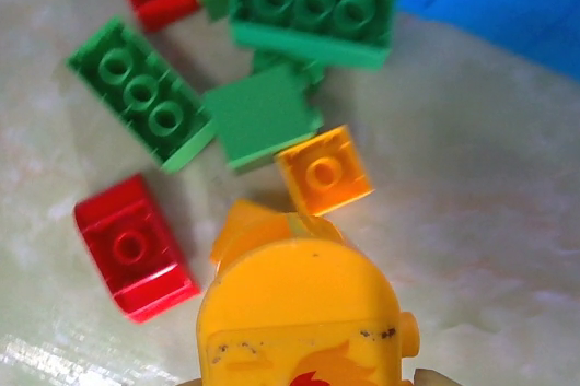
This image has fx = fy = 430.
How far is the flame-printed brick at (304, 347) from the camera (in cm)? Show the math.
True size ≈ 4.4 cm
Edge pixels: (197, 347), (416, 347)
Size in the image = 416 − 197 = 219 px
Depth = focal length × true size ÷ size in the image = 430 × 4.4 ÷ 219 = 8.6 cm
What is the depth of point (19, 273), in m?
0.201
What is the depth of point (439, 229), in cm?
20.7
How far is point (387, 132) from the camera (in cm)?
20.8
